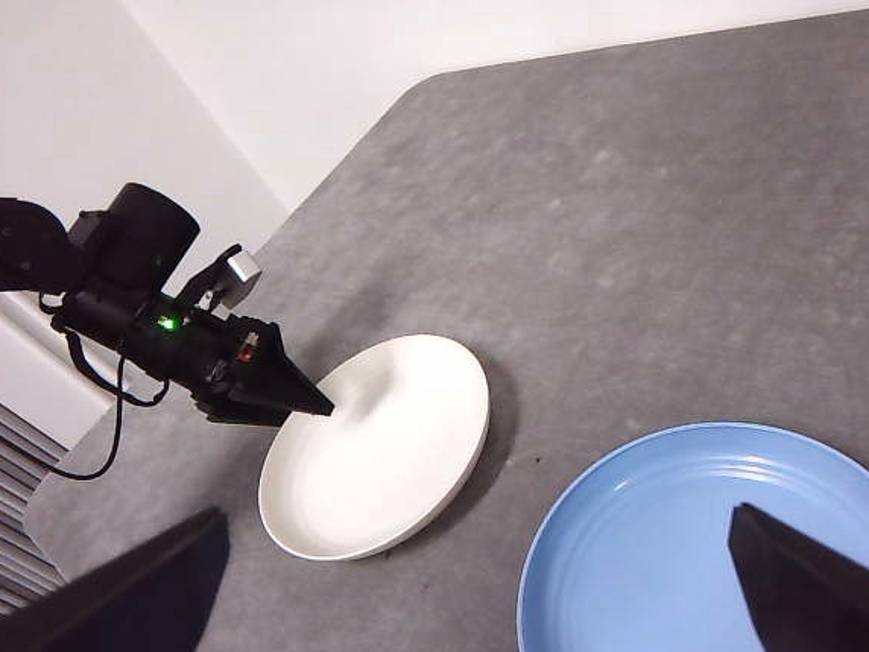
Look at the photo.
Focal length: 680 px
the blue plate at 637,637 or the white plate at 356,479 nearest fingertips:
the blue plate
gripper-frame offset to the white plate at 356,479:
left by 9.4 cm, then down by 20.2 cm, then forward by 35.4 cm
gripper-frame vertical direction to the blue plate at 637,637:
down
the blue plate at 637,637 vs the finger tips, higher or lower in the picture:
lower
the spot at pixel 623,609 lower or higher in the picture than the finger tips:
lower
